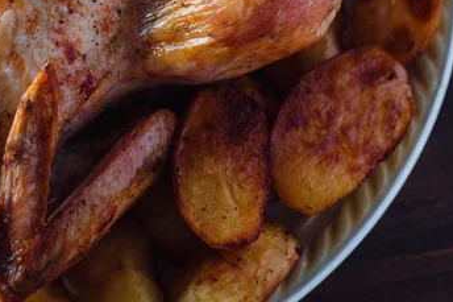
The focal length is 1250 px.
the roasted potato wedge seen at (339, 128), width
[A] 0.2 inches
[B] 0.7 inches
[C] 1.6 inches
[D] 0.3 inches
C
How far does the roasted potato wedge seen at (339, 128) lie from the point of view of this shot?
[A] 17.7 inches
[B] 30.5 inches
A
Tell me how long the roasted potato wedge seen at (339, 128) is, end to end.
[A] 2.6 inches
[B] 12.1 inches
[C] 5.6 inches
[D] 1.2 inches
A
